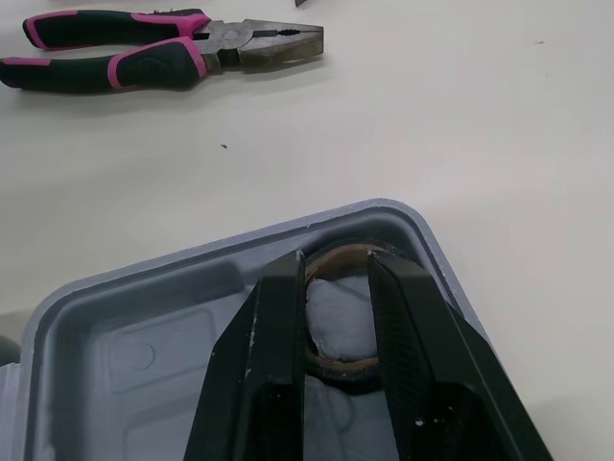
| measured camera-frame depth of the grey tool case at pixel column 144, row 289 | 11.1 cm |
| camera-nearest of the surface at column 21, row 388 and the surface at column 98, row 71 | the surface at column 21, row 388 |
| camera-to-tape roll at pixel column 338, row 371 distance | 9.8 cm |
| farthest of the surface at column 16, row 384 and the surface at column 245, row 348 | the surface at column 16, row 384 |
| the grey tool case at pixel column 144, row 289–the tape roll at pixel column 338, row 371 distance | 6.1 cm |
